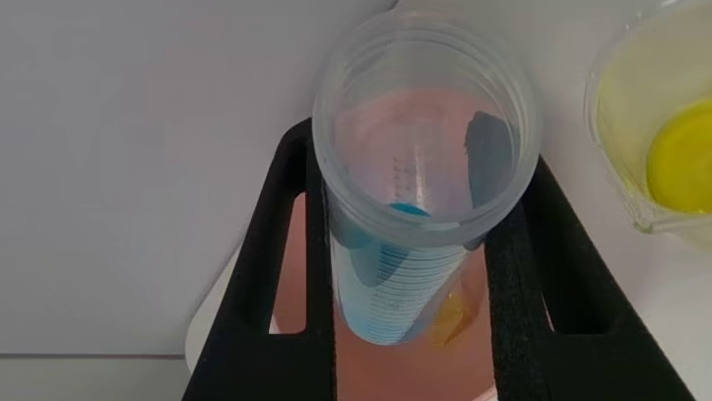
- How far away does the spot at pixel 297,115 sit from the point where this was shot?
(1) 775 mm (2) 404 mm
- 2
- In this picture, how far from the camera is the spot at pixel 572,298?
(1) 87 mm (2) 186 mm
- 1
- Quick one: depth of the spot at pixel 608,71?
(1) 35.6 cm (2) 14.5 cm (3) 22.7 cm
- 3
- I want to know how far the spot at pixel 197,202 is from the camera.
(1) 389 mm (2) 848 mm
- 1
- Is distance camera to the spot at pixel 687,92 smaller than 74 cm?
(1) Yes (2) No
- 1
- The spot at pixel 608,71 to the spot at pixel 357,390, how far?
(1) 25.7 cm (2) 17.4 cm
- 2
